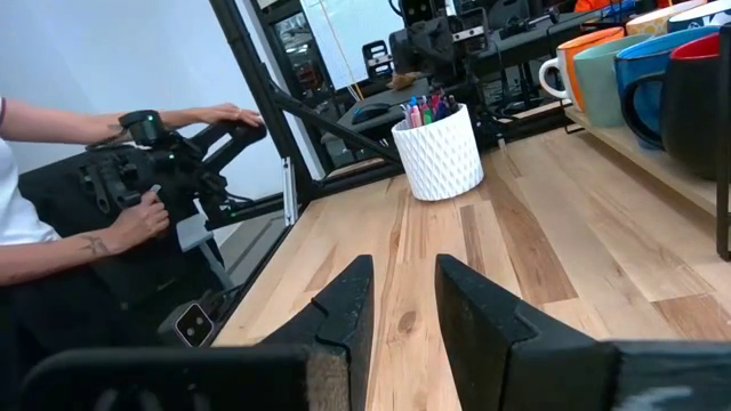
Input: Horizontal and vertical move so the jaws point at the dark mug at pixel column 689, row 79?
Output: 9.3 in to the right, 1.9 in up.
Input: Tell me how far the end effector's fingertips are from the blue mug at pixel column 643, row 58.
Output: 15.3 in.
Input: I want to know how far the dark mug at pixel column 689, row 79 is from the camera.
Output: 11.4 in.
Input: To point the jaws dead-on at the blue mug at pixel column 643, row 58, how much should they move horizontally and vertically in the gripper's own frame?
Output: 9.9 in to the right, 2.6 in up.
